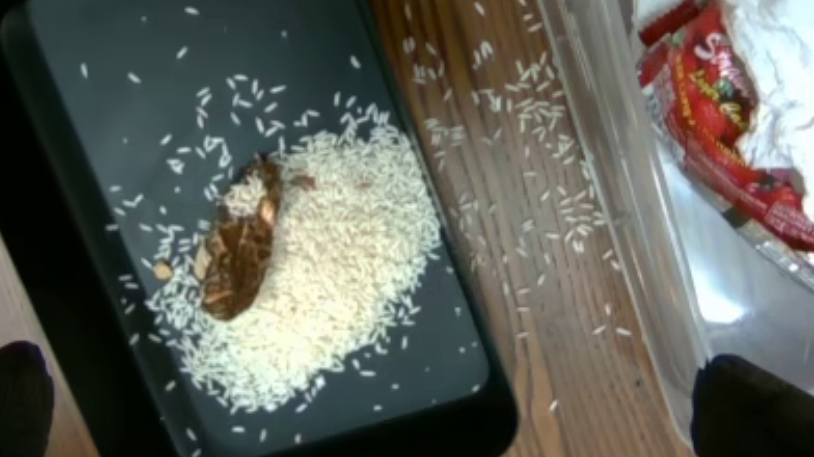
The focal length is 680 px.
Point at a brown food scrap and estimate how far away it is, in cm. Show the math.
Location: (241, 233)
Opposite edges: (212, 234), (271, 245)
Size in pixels = sqrt((271 - 212)^2 + (245 - 234)^2) = 60 px
Actual size ≈ 2.7 cm
Distance = focal length * actual size / size in pixels = 680 * 2.7 / 60 = 30.6 cm
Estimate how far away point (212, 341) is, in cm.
32.7
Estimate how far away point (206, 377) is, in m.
0.331
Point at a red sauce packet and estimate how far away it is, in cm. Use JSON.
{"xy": [694, 79], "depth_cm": 26.3}
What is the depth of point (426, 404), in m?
0.322
